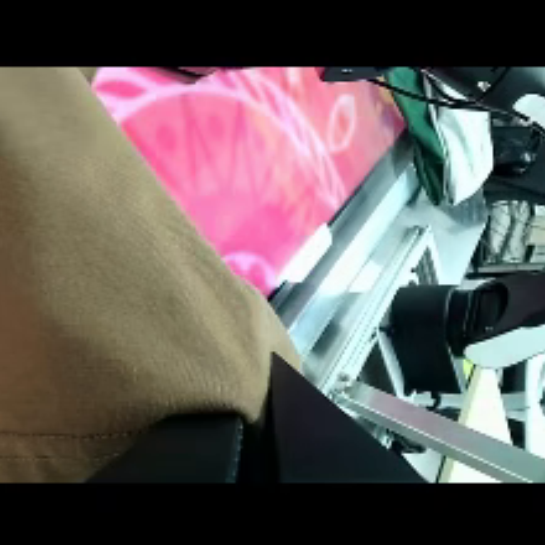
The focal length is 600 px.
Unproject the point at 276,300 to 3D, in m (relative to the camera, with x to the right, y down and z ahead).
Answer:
(0.004, 0.029, 0.599)

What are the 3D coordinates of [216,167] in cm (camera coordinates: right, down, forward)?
(-4.8, -9.1, 51.4)

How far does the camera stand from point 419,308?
728 millimetres

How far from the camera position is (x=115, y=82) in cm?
42.2

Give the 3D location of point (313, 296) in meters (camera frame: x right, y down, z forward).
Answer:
(0.043, 0.025, 0.634)

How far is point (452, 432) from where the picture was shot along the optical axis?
0.535m

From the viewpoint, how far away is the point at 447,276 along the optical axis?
3.268 feet

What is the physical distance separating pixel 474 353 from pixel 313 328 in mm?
206

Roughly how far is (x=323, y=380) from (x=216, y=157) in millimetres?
271

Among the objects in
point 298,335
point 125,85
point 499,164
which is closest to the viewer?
point 125,85

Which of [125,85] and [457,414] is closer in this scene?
[125,85]

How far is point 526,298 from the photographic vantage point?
68.8 centimetres

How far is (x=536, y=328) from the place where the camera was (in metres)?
0.652

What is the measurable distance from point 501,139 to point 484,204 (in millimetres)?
621

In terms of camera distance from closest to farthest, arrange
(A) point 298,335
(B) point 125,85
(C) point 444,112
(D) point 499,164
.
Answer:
(B) point 125,85
(A) point 298,335
(C) point 444,112
(D) point 499,164

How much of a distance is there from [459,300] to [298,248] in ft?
0.723

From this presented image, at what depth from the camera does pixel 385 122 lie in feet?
2.665

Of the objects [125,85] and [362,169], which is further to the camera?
[362,169]

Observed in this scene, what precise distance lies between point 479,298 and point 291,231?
0.265m

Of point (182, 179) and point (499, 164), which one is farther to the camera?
point (499, 164)

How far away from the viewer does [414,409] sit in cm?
57.8

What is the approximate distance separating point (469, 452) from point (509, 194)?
1.287 metres

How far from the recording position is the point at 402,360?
762 mm
